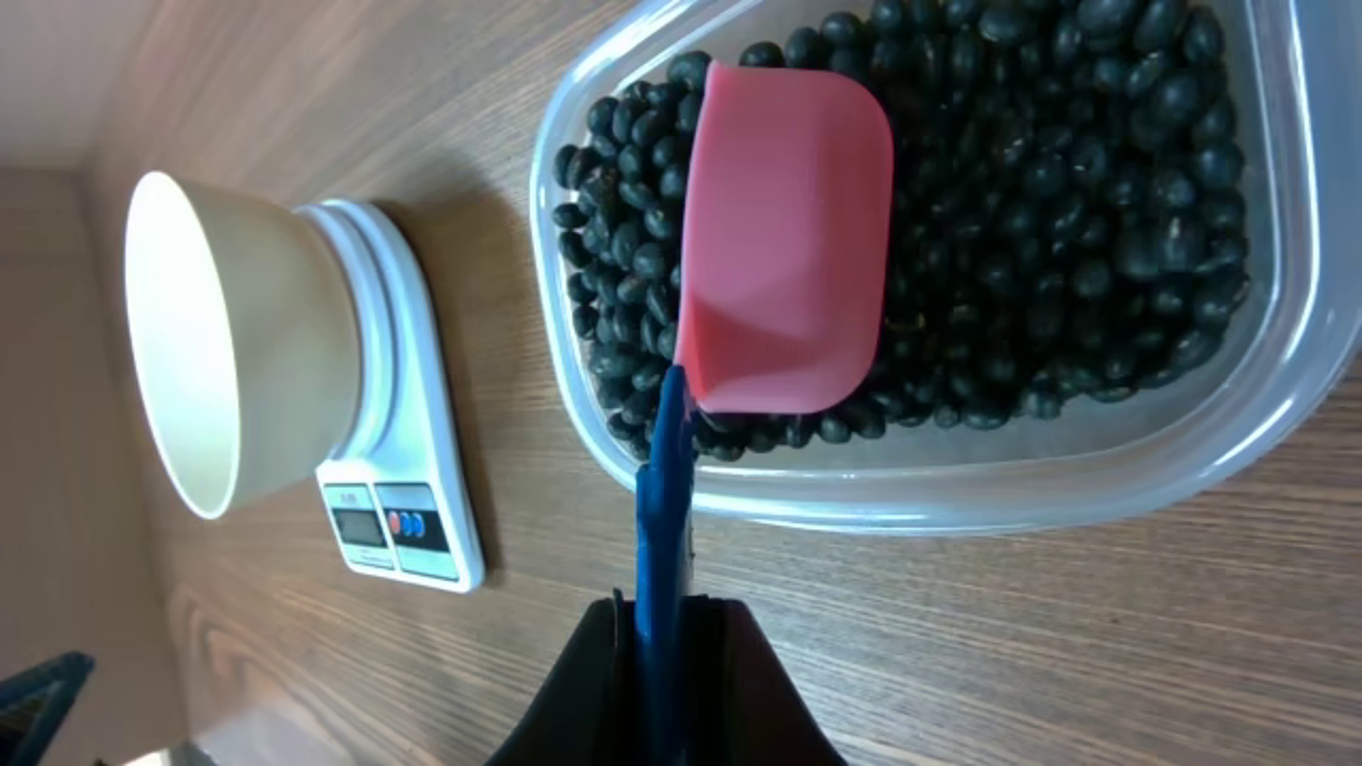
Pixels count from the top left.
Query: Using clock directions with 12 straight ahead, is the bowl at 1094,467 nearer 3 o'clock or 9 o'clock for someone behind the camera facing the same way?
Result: 3 o'clock
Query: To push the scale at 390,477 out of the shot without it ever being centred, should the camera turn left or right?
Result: Right
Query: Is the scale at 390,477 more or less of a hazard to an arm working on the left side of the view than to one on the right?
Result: More
